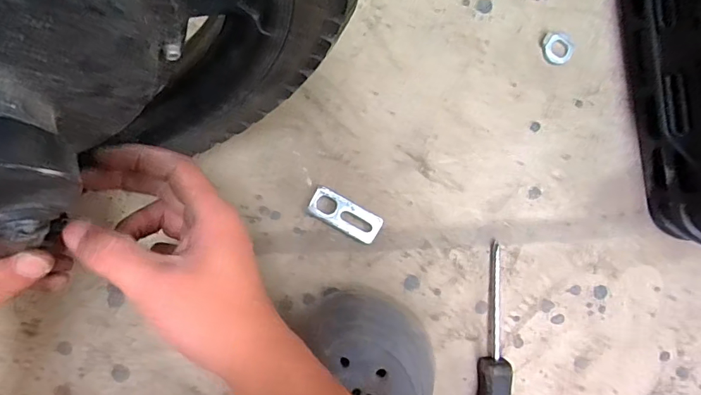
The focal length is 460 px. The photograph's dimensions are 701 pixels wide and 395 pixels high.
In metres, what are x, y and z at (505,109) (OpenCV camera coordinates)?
(0.127, -0.071, 0.371)

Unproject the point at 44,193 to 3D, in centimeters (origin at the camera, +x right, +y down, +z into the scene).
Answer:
(-11.2, -0.2, 16.6)

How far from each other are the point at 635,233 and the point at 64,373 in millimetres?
478

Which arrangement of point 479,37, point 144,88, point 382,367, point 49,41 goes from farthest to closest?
point 479,37
point 382,367
point 144,88
point 49,41

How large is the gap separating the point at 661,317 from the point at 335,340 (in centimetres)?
28.4

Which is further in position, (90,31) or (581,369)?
(581,369)

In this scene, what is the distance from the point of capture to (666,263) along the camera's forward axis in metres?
0.388

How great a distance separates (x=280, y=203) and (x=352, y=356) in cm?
12.7

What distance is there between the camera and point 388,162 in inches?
14.33

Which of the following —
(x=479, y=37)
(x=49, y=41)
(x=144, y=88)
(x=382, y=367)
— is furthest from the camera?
(x=479, y=37)

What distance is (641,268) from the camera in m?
0.386

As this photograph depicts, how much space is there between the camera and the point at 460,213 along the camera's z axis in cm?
37.4

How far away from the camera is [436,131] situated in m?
0.367

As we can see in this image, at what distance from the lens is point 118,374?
1.194ft

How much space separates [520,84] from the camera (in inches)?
14.54

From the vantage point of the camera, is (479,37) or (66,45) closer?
(66,45)

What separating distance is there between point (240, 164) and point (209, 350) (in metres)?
0.167

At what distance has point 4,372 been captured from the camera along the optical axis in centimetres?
35.3

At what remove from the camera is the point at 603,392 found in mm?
393

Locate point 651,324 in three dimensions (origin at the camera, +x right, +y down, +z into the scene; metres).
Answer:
(0.257, 0.108, 0.389)

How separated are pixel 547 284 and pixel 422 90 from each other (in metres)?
0.195

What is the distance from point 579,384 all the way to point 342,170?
276 millimetres

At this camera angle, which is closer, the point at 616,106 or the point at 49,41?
the point at 49,41
